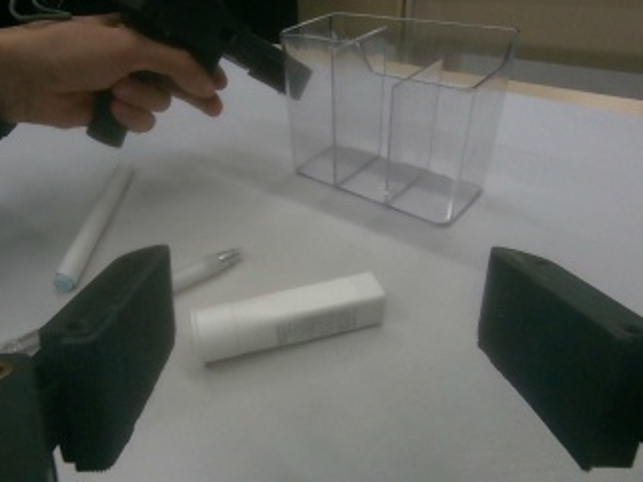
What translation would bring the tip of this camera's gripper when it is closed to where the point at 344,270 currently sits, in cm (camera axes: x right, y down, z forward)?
(1.3, 1.0, 13.5)

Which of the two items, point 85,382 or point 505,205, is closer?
point 85,382

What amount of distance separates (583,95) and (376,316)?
42.6 centimetres

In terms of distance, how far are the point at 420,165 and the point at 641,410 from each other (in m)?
0.20

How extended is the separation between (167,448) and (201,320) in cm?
5.2

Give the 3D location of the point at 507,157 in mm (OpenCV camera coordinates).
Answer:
(140, -63, 342)

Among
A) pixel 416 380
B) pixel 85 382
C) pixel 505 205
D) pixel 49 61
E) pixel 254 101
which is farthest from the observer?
pixel 254 101

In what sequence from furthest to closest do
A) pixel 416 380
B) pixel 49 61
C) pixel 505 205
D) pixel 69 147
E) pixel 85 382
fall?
pixel 69 147
pixel 505 205
pixel 49 61
pixel 416 380
pixel 85 382

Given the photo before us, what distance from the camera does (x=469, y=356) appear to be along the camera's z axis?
20.0 centimetres

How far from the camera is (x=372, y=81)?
0.25 metres

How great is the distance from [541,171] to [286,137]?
20.2 centimetres

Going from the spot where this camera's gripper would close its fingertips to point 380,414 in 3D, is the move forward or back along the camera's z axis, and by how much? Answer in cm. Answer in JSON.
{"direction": "forward", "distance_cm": 6.6}

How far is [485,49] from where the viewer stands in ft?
0.86

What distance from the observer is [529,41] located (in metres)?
1.53

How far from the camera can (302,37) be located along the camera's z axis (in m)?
0.27

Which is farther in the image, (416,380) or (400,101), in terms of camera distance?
(400,101)

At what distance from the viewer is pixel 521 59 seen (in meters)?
1.58

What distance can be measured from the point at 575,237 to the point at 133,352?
0.859 feet

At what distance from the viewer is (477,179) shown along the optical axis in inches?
10.99

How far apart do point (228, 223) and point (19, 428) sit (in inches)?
9.61

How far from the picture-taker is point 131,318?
7.3cm

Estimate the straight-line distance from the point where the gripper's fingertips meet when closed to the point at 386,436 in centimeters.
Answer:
9.4

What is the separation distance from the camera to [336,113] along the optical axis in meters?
0.28

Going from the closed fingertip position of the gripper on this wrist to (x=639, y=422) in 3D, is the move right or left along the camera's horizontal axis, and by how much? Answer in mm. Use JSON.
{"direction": "right", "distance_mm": 48}

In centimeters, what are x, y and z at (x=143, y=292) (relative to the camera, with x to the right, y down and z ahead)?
(-3.3, 0.9, 7.8)

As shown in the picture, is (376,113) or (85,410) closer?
(85,410)

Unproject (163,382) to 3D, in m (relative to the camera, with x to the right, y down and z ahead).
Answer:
(-0.071, 0.064, 0.190)
